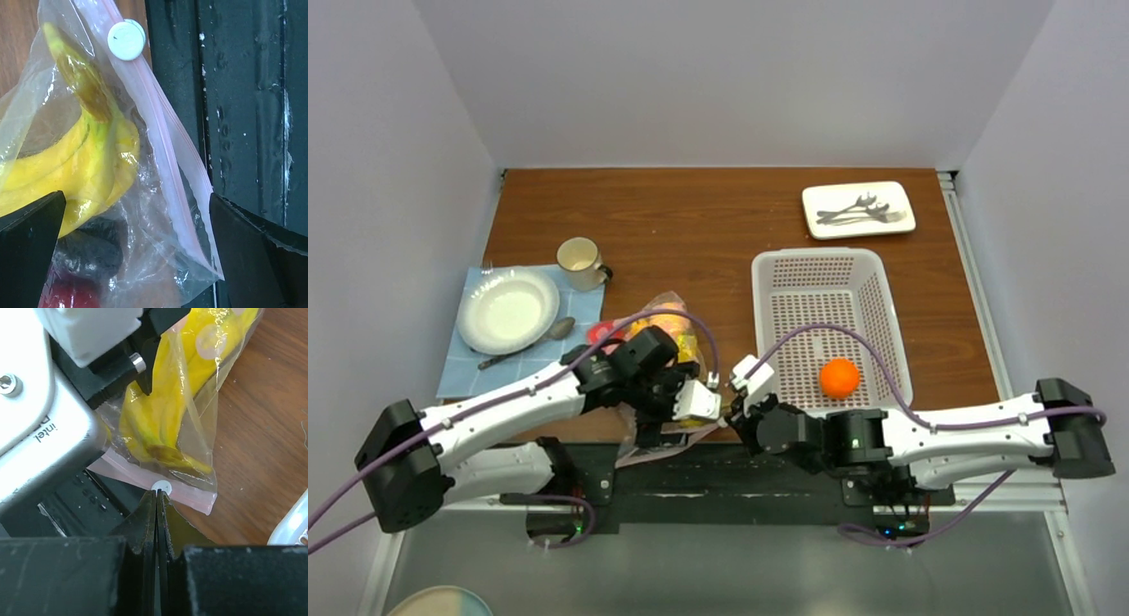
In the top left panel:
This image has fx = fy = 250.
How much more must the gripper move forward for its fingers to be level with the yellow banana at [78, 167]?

1.9 centimetres

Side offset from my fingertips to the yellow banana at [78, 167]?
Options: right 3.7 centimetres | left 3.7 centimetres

left 3.7 centimetres

